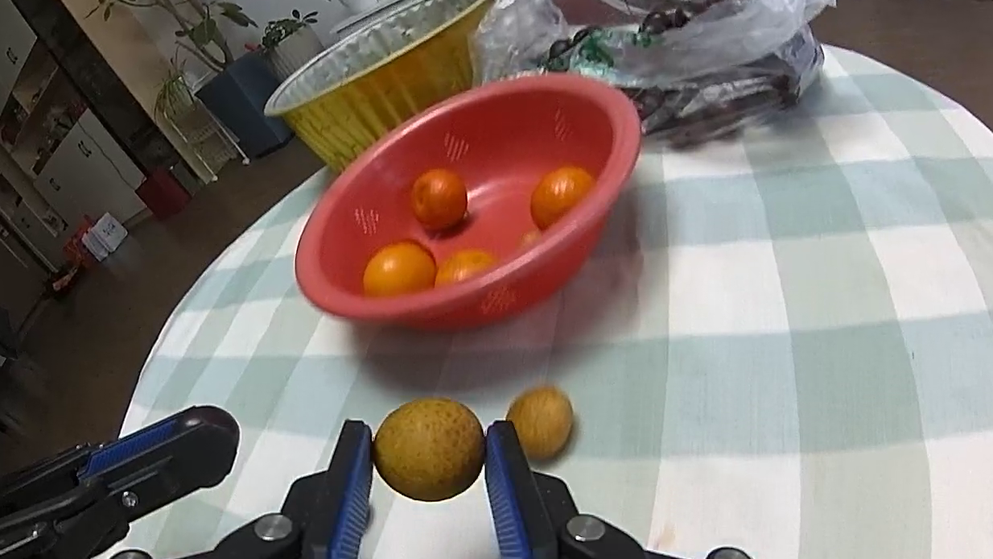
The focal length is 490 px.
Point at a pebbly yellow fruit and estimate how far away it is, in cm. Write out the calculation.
Position in the image: (426, 450)
Edges: (428, 398), (428, 500)
Apparent span = 500 - 398 = 102 px
Real span ≈ 2.6 cm
Depth = focal length * real span / apparent span = 490 * 2.6 / 102 = 12.5 cm
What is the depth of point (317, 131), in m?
0.392
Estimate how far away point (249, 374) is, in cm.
32.3
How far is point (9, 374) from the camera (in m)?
3.170
